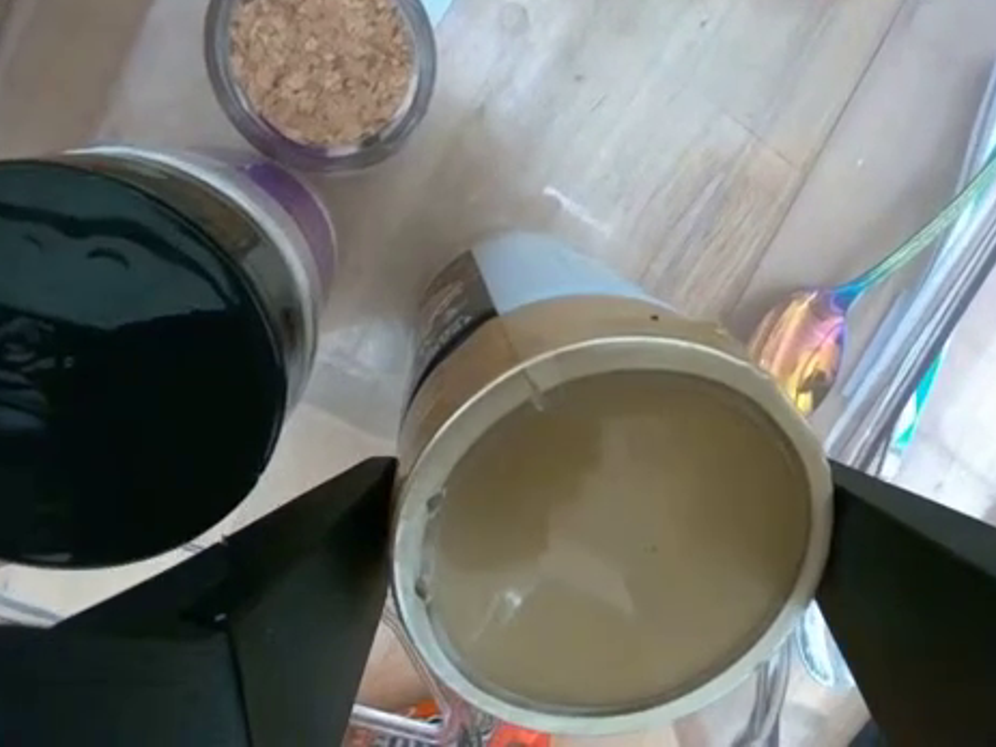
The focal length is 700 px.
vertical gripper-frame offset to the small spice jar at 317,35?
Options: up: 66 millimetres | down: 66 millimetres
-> up: 66 millimetres
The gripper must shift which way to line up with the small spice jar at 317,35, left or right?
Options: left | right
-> left
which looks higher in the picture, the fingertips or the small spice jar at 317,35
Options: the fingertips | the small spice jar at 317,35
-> the small spice jar at 317,35
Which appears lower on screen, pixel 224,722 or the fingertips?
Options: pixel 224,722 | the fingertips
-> pixel 224,722
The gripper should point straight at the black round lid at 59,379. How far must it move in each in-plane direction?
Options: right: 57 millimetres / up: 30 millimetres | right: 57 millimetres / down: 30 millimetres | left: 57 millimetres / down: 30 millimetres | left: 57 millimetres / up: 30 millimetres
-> left: 57 millimetres / up: 30 millimetres
